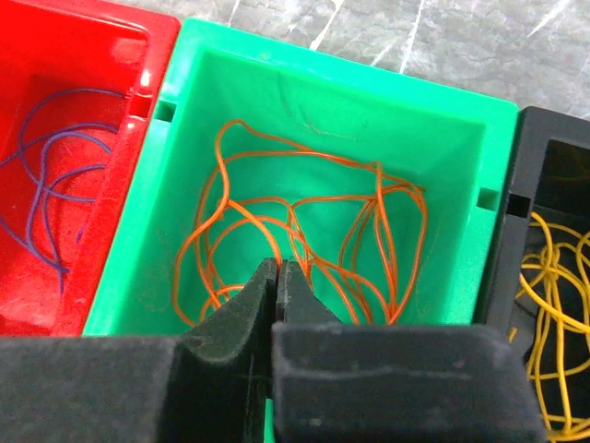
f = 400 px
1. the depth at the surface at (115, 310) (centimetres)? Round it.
Close to 13 centimetres.
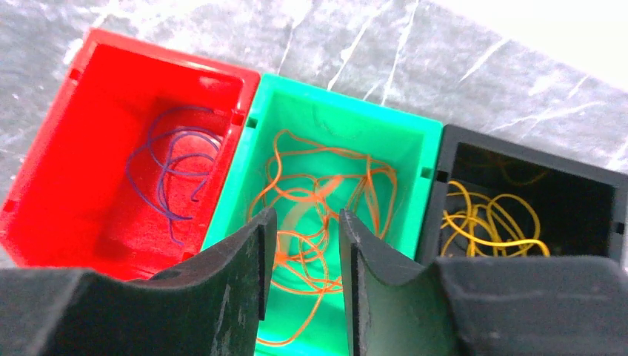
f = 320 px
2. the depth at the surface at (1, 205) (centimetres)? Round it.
Close to 26 centimetres.
